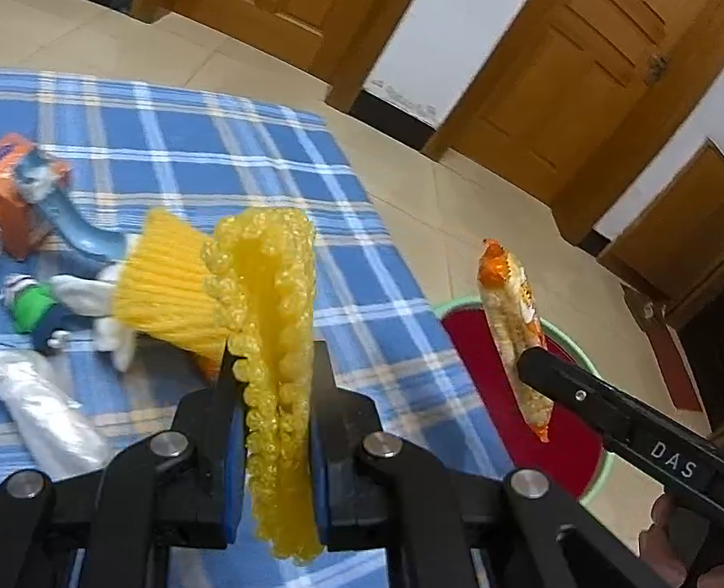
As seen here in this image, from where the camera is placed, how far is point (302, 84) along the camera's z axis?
69.84 inches

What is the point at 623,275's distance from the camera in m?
2.368

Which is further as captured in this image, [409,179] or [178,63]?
[409,179]

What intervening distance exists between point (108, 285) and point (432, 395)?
0.216 metres

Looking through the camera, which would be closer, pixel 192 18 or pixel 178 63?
pixel 178 63

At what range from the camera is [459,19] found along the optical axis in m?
1.521

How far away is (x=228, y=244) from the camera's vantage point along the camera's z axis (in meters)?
0.092

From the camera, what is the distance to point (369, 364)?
30.6 centimetres

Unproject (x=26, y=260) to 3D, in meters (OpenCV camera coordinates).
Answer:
(-0.183, -0.014, 0.214)

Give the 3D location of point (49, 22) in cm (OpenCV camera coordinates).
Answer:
(-109.0, -95.5, 121.6)

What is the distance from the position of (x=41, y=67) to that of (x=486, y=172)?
192.6 centimetres

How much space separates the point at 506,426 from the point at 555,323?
1240 mm

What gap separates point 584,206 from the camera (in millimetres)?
2188

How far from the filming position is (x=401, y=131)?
1.863 m

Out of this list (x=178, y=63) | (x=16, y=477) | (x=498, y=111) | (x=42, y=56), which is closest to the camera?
(x=16, y=477)

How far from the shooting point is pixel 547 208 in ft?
7.741

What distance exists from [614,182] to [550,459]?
1.974m
